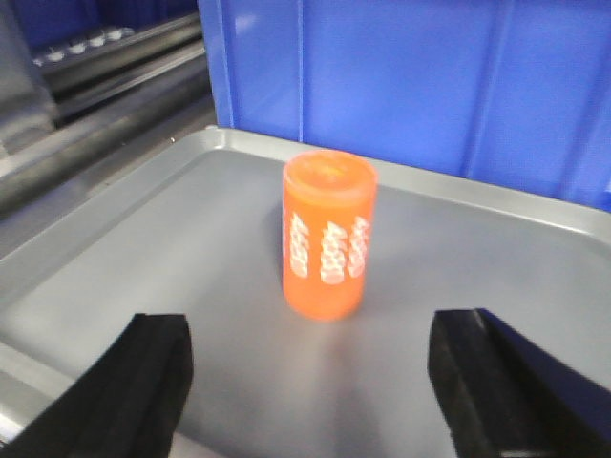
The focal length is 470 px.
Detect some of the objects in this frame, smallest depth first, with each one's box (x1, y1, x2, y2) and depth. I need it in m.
orange pill bottle: [283, 150, 377, 320], 0.216 m
blue plastic bin: [200, 0, 611, 210], 0.315 m

